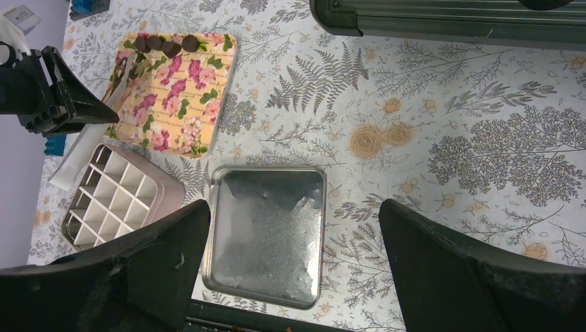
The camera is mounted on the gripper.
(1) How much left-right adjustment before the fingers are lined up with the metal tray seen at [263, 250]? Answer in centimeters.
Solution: Left: 4.5 cm
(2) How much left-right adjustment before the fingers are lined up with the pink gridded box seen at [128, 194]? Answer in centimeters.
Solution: Left: 26.5 cm
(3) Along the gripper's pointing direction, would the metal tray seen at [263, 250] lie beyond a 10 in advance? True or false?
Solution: False
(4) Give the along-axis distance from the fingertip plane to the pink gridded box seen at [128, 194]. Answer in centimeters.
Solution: Approx. 19.1 cm
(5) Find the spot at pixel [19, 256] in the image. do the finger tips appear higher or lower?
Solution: Higher
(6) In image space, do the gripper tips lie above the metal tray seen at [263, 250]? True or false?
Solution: True
